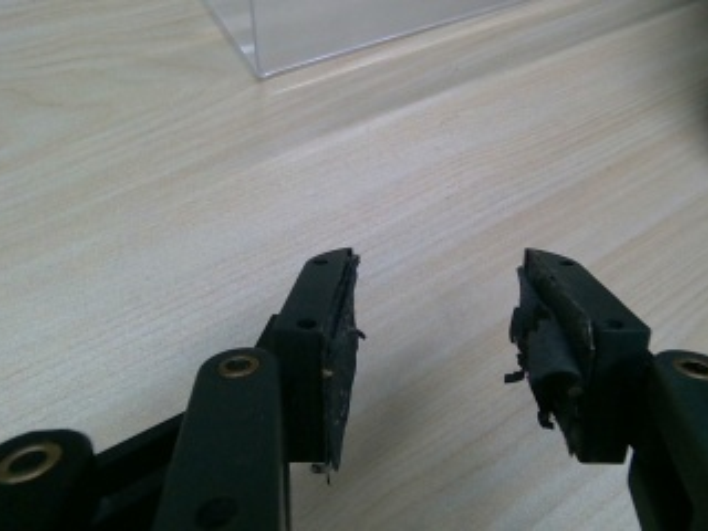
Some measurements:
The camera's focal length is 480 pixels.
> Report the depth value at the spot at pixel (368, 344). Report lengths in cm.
13.9 cm
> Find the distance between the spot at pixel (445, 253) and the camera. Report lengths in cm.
15.5 cm
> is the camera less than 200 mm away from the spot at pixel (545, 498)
yes
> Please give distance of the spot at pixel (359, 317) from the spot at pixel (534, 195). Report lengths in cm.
8.0 cm
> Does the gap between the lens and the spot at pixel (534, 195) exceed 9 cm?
yes
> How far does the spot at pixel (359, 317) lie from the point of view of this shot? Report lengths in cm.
14.3 cm
